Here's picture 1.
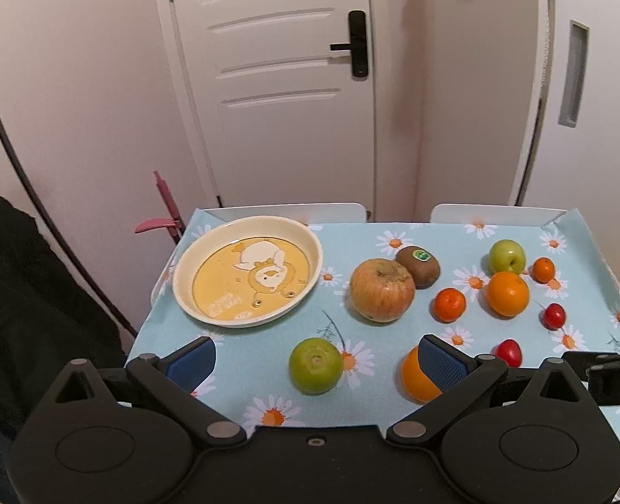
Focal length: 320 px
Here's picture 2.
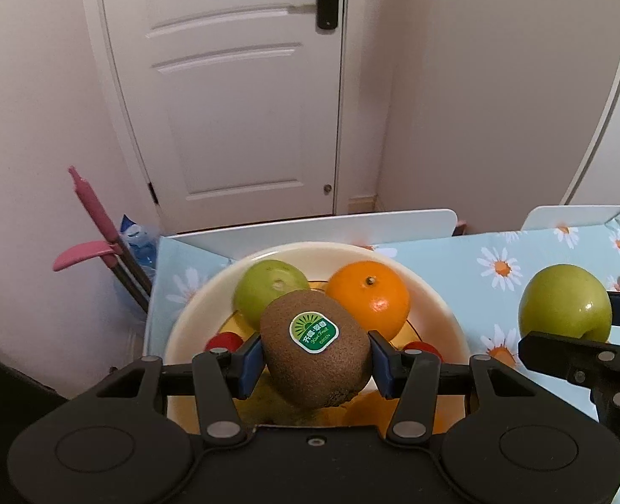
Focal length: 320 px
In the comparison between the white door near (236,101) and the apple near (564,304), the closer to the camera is the apple.
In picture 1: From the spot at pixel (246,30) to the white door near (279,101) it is thirteen inches.
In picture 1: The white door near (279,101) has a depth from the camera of forty-seven inches.
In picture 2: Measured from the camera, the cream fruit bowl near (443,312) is eight inches away.
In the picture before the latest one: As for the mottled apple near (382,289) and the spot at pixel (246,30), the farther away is the spot at pixel (246,30).
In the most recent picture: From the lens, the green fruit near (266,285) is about eight inches away.
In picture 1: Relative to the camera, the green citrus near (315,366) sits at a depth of eleven inches.
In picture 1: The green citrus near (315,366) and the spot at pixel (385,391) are three inches apart.
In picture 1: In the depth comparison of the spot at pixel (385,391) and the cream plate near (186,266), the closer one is the spot at pixel (385,391).
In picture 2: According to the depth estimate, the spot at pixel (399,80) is thirty-eight inches from the camera.
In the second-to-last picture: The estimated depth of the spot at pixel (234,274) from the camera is seventeen inches.
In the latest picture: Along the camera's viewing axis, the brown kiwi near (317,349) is five inches out.
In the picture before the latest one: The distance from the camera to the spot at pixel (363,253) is eighteen inches.
